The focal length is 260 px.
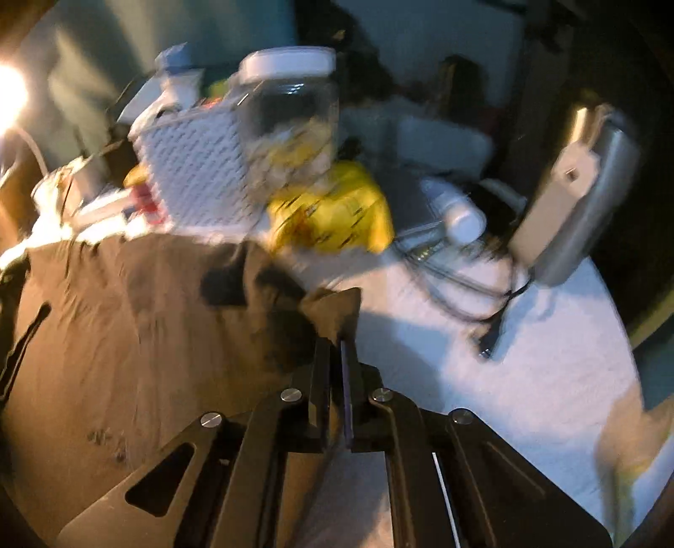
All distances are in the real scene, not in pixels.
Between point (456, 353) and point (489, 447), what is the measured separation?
9.9 centimetres

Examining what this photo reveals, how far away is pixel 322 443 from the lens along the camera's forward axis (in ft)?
0.208

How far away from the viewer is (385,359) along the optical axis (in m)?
0.142

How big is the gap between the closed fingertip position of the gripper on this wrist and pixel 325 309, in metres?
0.020

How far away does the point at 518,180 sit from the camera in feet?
0.889

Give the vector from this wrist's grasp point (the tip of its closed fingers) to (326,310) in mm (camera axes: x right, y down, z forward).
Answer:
(-5, -18, 2)

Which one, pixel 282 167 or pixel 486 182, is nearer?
pixel 282 167

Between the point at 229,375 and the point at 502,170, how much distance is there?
381 mm

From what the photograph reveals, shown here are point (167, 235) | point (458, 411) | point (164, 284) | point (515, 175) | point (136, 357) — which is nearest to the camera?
point (458, 411)

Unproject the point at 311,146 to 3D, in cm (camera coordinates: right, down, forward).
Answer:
(-1.6, -8.9, 16.6)

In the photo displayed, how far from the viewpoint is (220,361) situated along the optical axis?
0.399 ft

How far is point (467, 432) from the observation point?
0.186ft

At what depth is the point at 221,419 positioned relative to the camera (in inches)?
2.49

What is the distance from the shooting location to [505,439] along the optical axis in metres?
0.103

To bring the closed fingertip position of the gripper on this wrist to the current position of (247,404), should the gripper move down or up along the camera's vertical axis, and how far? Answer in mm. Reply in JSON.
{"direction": "down", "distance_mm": 27}

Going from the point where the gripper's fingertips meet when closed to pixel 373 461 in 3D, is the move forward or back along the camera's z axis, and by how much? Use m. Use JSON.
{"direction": "back", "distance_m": 0.026}

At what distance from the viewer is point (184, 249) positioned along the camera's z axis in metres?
0.163

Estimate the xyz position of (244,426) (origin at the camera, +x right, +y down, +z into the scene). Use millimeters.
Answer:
(-27, 47, 66)

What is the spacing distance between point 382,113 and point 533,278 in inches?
12.58

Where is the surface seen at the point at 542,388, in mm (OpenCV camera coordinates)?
(140, 76, 120)

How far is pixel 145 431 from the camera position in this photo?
91mm

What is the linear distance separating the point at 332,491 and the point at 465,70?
51.7 centimetres

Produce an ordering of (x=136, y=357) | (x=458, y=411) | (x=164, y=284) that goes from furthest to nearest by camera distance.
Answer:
(x=164, y=284) > (x=136, y=357) > (x=458, y=411)

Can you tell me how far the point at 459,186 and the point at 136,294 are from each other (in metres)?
0.289

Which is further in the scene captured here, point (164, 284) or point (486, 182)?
point (486, 182)

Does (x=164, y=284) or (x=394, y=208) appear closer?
(x=164, y=284)

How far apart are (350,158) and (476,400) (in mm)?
235
